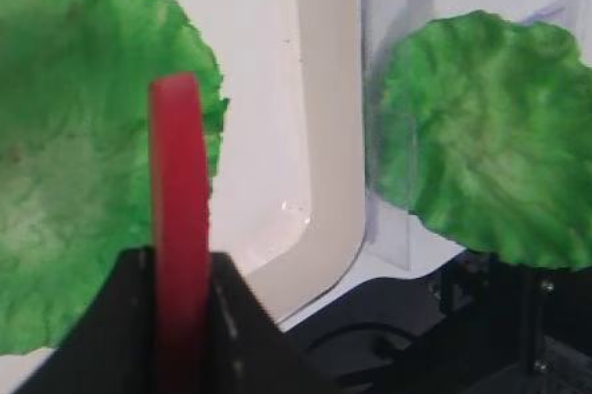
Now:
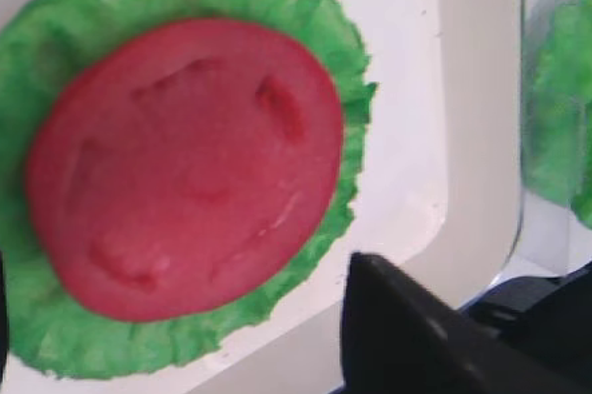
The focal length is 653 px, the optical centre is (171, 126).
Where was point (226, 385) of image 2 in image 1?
hidden
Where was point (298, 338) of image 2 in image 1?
hidden
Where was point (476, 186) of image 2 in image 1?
[332, 193]
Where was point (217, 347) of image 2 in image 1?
hidden
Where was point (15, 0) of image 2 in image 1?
out of view
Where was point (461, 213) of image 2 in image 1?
[321, 217]
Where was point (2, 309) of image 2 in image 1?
on the gripper
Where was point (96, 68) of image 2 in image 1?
out of view
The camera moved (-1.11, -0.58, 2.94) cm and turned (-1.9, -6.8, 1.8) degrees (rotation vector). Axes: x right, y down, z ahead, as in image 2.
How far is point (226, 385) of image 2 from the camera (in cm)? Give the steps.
Match in image 1: hidden, so can't triangulate
Depth ≈ 22.8 cm
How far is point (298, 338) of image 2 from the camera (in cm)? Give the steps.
Match in image 1: hidden, so can't triangulate
Depth ≈ 23.8 cm
